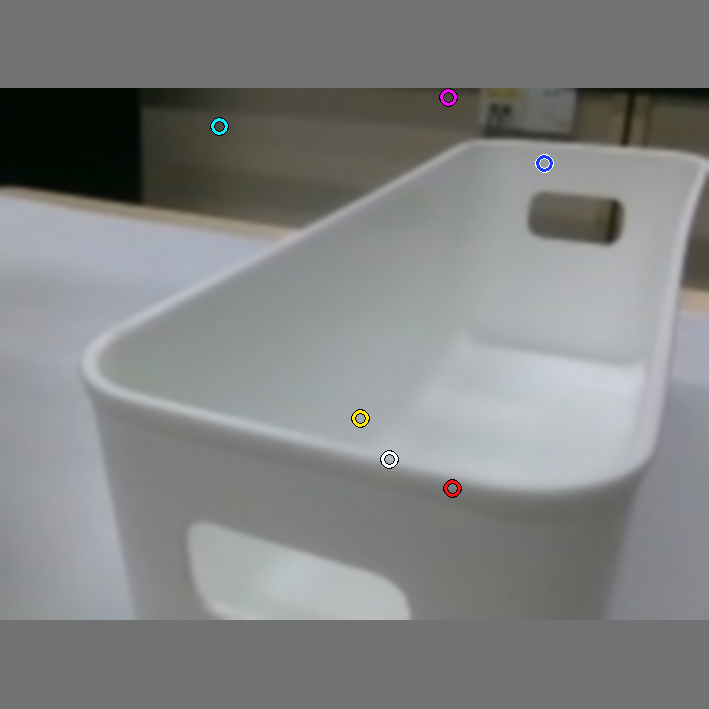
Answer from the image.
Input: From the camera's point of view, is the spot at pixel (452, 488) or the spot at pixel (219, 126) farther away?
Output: spot at pixel (219, 126)
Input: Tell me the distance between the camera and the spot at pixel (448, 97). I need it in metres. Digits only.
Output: 1.54
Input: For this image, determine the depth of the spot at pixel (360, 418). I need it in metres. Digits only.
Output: 0.29
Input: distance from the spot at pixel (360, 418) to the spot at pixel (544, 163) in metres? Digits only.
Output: 0.15
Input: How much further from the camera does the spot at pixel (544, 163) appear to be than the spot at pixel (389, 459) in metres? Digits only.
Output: 0.24
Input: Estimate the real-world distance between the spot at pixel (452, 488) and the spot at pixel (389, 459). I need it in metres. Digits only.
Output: 0.01
